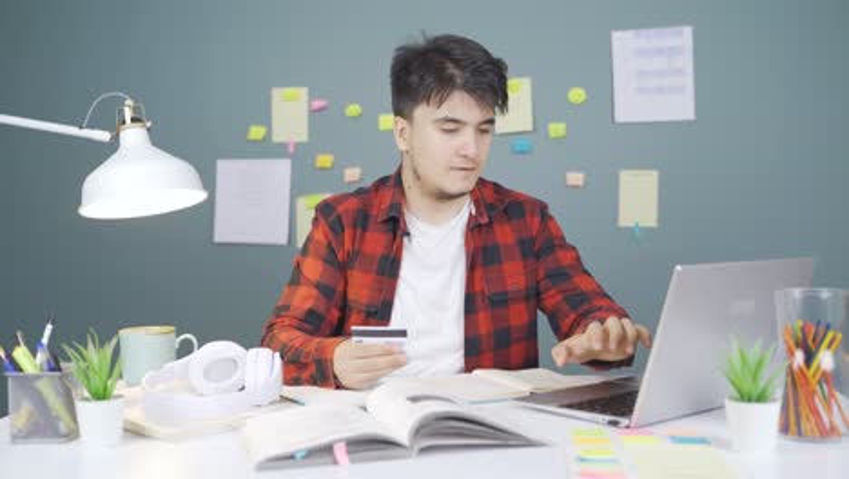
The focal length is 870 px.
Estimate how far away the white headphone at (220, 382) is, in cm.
121.7
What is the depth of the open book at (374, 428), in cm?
98.3
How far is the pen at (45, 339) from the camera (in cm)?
108.7
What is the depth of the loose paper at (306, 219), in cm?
265.2
